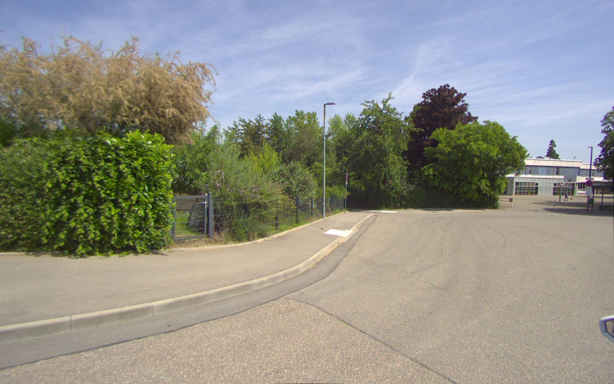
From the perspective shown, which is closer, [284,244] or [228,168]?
[284,244]

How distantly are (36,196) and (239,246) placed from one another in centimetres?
389

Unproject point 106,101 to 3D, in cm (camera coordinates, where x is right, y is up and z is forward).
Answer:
(-392, 171, 607)

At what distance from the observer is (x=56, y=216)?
563 centimetres

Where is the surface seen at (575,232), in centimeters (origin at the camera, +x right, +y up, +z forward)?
(1072, -146, 1267)

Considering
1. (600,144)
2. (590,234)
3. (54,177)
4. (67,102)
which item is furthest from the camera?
(600,144)

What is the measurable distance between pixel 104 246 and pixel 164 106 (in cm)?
290

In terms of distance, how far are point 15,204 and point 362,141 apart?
31.1 meters

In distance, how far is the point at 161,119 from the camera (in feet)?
22.0

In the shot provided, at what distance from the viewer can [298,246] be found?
26.7ft

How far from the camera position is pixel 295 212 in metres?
13.6

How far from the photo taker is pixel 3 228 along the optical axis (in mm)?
5343

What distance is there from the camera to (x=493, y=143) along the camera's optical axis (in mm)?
31354

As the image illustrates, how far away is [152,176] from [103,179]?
0.88 metres

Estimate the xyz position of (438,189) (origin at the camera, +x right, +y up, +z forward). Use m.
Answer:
(14.20, 0.48, 34.58)

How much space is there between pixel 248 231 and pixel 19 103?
5.67 meters

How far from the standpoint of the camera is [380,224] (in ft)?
51.1

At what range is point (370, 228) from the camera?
13840 millimetres

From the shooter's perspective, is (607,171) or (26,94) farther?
(607,171)

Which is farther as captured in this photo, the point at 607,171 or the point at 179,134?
the point at 607,171

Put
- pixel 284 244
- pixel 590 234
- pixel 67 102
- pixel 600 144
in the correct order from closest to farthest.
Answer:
1. pixel 67 102
2. pixel 284 244
3. pixel 590 234
4. pixel 600 144

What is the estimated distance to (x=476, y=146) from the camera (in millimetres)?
30720

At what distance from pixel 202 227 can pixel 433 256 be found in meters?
5.76
